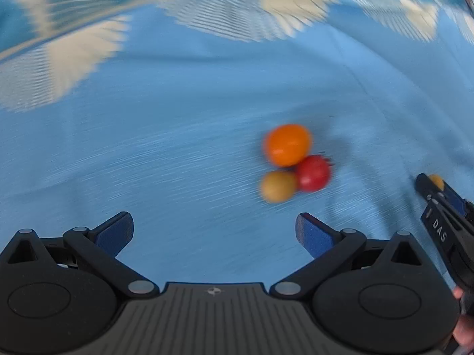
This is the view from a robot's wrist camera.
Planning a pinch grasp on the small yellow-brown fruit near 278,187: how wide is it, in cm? 2.9 cm
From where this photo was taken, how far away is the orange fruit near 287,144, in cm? 18.5 cm
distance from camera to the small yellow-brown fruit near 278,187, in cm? 18.3 cm
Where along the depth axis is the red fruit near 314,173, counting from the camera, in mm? 181 mm
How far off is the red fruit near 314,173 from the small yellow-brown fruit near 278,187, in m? 0.030 m
